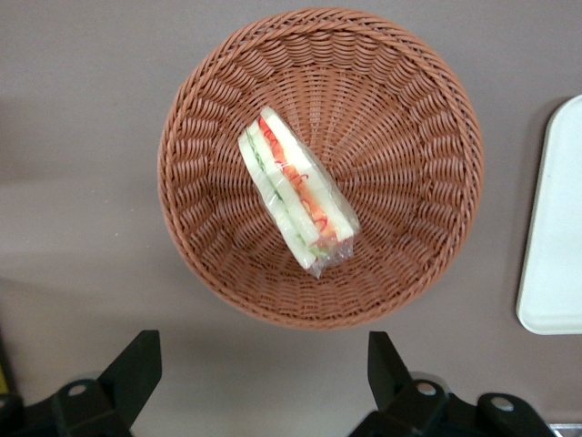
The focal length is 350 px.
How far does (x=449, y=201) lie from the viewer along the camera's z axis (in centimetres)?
33.3

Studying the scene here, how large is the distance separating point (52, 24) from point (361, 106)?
303 millimetres

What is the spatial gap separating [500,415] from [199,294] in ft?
1.203

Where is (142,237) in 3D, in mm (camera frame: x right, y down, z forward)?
(-170, 16, 396)

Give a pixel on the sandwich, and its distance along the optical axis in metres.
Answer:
(296, 189), 0.273 metres

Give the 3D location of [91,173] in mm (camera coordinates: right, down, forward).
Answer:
(-216, -53, 375)

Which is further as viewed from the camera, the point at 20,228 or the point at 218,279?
the point at 20,228

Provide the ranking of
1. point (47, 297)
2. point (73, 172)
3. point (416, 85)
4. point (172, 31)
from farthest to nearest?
point (47, 297), point (73, 172), point (172, 31), point (416, 85)

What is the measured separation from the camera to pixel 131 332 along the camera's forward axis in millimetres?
435

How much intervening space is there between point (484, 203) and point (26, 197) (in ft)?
1.629

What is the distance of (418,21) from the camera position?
1.066 ft

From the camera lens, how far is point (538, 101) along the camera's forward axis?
34.3 centimetres

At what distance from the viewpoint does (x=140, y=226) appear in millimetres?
392

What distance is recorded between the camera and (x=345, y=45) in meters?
0.296

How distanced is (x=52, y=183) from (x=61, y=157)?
3.1cm

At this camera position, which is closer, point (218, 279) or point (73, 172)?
point (218, 279)

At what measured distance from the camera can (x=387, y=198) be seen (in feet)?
1.189

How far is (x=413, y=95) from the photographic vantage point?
0.316 metres
